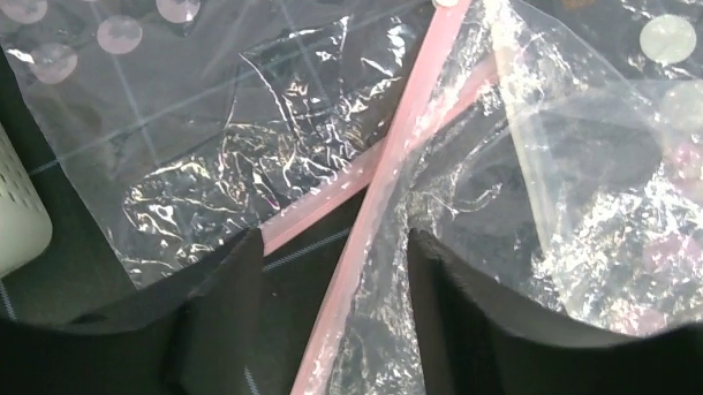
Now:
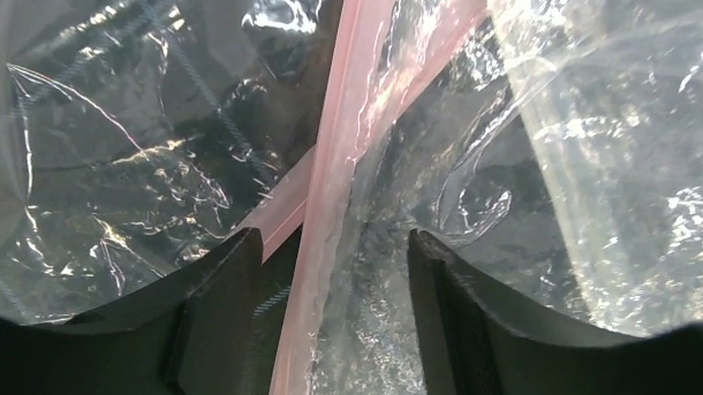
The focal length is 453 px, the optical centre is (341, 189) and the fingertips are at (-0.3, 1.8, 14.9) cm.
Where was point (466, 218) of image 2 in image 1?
[472, 193]
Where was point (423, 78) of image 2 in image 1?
[456, 106]
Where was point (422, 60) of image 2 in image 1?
[456, 96]
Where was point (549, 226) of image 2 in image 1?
[524, 205]
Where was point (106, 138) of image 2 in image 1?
[268, 108]
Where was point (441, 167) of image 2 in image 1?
[463, 160]
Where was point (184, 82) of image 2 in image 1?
[315, 89]
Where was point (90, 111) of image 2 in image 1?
[267, 90]
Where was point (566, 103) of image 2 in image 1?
[539, 130]
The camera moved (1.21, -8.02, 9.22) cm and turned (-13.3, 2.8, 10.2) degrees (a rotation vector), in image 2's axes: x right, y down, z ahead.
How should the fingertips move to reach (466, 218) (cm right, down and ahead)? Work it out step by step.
In image 1: (472, 193)
Lens distortion: small
With the camera's turn undone = (472, 193) rotated by (13.3, -2.8, -10.2) degrees = (441, 65)
Parallax in y = 65 − 218 = -153 px
Pixels from centre = 65 − 189 = -124 px
Depth = (focal length × move down − pixels from centre × move ahead) / parallax = (453 × (-8.02) − (-124) × 9.22) / (-153) = (-3633.06 − (-1143.28)) / (-153) = -2489.78 / (-153) = 16.3 cm
Right of the camera = (x − centre x) × depth / focal length = (466 − 341) × 16.3 / 453 = 4.5 cm
Down from the camera = (y − centre y) × depth / focal length = (218 − 189) × 16.3 / 453 = 1.0 cm
From the fingertips = (right, down, depth) − fingertips = (4.5, 1.0, 16.3) − (-0.3, 1.8, 14.9) = (4.8, -0.8, 1.4) cm
Between the fingers? maybe
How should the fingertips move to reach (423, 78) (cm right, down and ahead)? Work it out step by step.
In image 1: (456, 106)
Lens distortion: small
With the camera's turn undone = (456, 106) rotated by (13.3, -2.8, -10.2) degrees = (413, -27)
Parallax in y = -27 − 78 = -105 px
Pixels from centre = -27 − 189 = -216 px
Depth = (focal length × move down − pixels from centre × move ahead) / parallax = (453 × (-8.02) − (-216) × 9.22) / (-105) = (-3633.06 − (-1991.52)) / (-105) = -1641.54 / (-105) = 15.6 cm
Right of the camera = (x − centre x) × depth / focal length = (423 − 341) × 15.6 / 453 = 2.8 cm
Down from the camera = (y − centre y) × depth / focal length = (78 − 189) × 15.6 / 453 = -3.8 cm
From the fingertips = (right, down, depth) − fingertips = (2.8, -3.8, 15.6) − (-0.3, 1.8, 14.9) = (3.1, -5.6, 0.7) cm
Between the fingers? no
